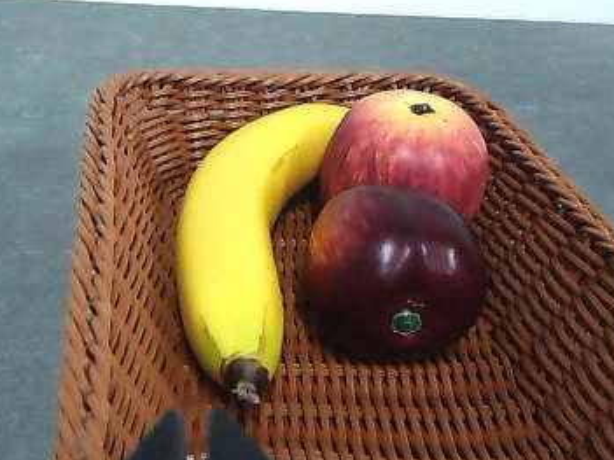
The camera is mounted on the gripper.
After a quarter turn clockwise, is the banana below or above the dark purple round fruit at x=396, y=275?

above

Sorting the dark purple round fruit at x=396, y=275 and the banana by pixel row counted from the top, smallest first, which ends up first in the list: the dark purple round fruit at x=396, y=275 or the banana?

the banana

If x runs from the photo's left edge rightward, is the dark purple round fruit at x=396, y=275's x minus the banana's x negative?

no

Which of the banana or the dark purple round fruit at x=396, y=275 leaves more empty space between itself and the bottom of the image?

the banana

